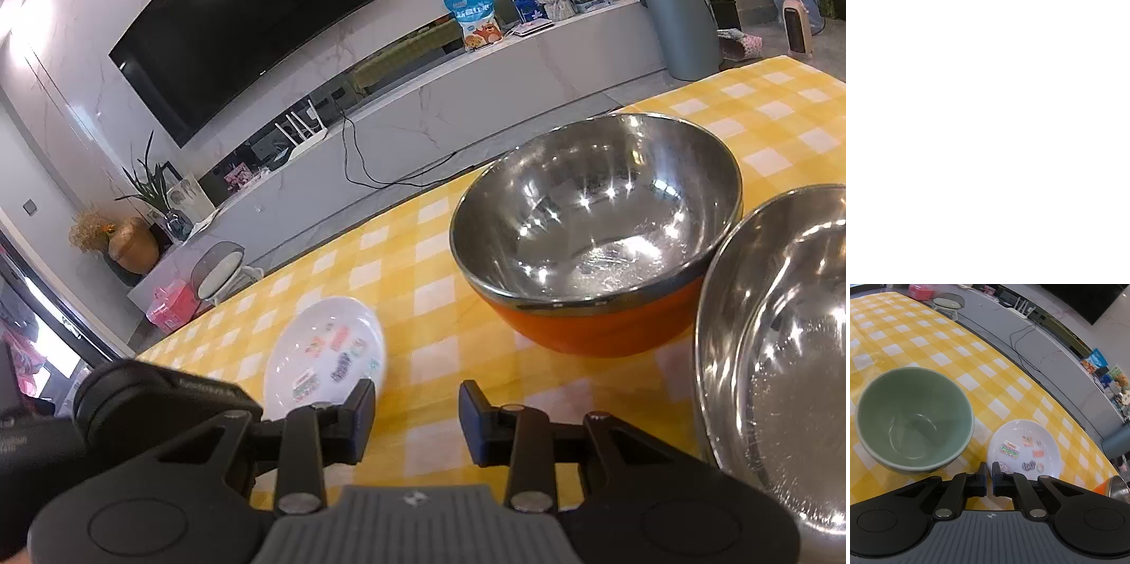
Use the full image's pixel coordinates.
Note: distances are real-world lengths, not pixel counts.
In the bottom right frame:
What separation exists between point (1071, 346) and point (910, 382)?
1.599 m

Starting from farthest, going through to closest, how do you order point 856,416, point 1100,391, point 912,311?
point 1100,391 → point 912,311 → point 856,416

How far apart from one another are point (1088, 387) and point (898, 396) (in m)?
1.445

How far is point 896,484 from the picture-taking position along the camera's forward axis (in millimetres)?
117

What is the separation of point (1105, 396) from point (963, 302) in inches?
55.65

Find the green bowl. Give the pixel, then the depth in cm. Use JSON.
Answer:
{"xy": [915, 422], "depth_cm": 15.0}

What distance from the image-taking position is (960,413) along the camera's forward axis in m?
0.139

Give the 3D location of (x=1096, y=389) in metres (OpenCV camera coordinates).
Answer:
(0.921, -0.307, 1.155)

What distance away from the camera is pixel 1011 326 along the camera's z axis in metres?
1.228

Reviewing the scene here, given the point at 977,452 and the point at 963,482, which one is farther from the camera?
the point at 977,452

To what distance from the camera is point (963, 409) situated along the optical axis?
0.138 m

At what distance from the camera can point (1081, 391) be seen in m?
1.238

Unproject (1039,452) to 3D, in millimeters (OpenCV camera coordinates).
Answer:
(60, 35, 187)

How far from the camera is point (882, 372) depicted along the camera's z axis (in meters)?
0.169

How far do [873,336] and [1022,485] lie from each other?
31.2cm

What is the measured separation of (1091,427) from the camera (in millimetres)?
1300

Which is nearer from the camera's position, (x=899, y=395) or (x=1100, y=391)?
(x=899, y=395)

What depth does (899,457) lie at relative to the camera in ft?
0.422

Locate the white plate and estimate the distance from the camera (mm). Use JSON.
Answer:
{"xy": [1025, 447], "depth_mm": 184}

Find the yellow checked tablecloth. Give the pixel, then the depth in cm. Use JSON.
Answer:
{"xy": [882, 338], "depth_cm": 20.1}
